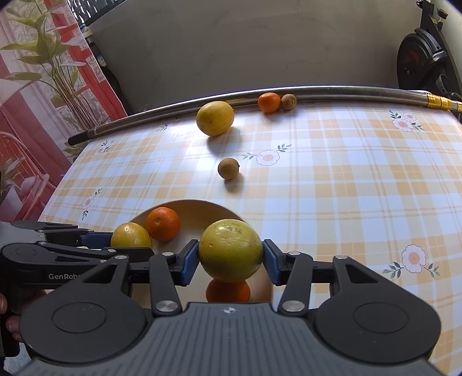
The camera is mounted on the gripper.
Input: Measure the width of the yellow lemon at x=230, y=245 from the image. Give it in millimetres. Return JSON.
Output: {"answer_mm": 38}
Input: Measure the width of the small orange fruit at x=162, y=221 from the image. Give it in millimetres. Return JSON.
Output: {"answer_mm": 38}
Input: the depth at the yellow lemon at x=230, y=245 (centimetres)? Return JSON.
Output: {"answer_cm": 11.9}
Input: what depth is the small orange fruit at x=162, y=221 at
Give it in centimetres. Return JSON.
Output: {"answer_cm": 21.7}
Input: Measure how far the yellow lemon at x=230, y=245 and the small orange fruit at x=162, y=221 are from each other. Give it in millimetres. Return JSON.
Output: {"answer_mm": 120}
